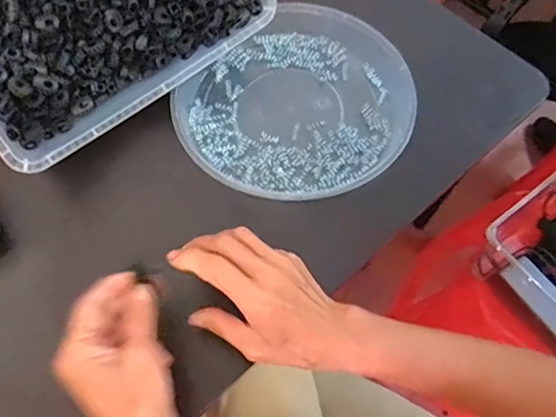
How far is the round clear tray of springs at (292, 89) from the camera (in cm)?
49.3
